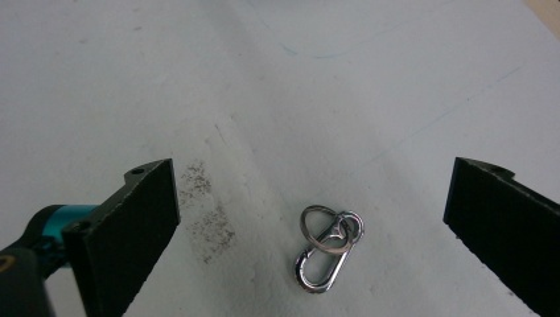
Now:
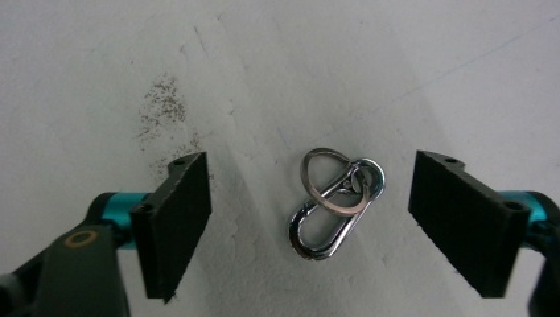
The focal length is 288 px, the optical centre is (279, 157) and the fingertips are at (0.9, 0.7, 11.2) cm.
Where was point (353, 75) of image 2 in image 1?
[332, 150]
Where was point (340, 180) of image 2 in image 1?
[330, 229]
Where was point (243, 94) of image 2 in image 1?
[253, 170]
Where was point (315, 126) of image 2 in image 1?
[307, 189]
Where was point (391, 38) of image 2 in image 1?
[356, 121]
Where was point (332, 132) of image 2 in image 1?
[320, 193]
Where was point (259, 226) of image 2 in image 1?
[272, 270]
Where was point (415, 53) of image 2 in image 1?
[375, 130]
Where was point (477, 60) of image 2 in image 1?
[421, 131]
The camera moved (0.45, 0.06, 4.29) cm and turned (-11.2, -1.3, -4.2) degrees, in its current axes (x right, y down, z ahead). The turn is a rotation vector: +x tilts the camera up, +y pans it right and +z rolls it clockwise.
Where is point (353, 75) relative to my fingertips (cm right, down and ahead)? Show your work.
In image 1: (332, 150)
Lens distortion: small
Without the rotation = (332, 150) rotated by (11.2, 1.3, 4.2) degrees = (343, 97)
Shift in y = 97 − 75 = 22 px
Pixels from centre = 97 − 157 = -60 px
Depth = (focal length × move down − pixels from centre × move ahead) / shift = (288 × 0.06 − (-60) × 4.29) / 22 = (17.28 − (-257.4)) / 22 = 274.68 / 22 = 12.5 cm
Right of the camera = (x − centre x) × depth / focal length = (353 − 279) × 12.5 / 288 = 3.2 cm
Down from the camera = (y − centre y) × depth / focal length = (75 − 157) × 12.5 / 288 = -3.6 cm
From the fingertips = (right, down, depth) − fingertips = (3.2, -3.6, 12.5) − (0.9, 0.7, 11.2) = (2.3, -4.3, 1.3) cm
Between the fingers? no
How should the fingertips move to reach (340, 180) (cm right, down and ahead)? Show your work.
In image 1: (330, 229)
Lens distortion: small
Without the rotation = (330, 229) rotated by (11.2, 1.3, 4.2) degrees = (332, 175)
Shift in x = 332 − 340 = -8 px, too small to triangulate
Depth ≈ 12.0 cm
Right of the camera = (x − centre x) × depth / focal length = (340 − 279) × 12.0 / 288 = 2.5 cm
Down from the camera = (y − centre y) × depth / focal length = (180 − 157) × 12.0 / 288 = 1.0 cm
From the fingertips = (right, down, depth) − fingertips = (2.5, 1.0, 12.0) − (0.9, 0.7, 11.2) = (1.6, 0.3, 0.8) cm
Between the fingers? maybe
